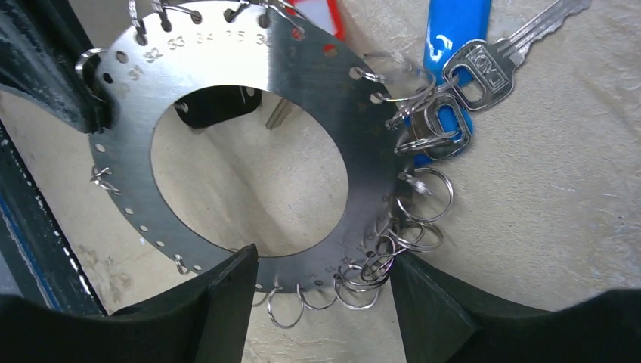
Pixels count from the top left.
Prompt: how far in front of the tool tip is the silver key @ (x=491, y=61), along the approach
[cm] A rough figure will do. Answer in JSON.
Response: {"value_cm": 4}

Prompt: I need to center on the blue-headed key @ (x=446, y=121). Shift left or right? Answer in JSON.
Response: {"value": "right"}

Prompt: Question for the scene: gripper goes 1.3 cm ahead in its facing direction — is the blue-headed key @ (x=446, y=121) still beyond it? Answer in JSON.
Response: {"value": true}

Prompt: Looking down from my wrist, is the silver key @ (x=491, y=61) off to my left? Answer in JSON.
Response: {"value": false}

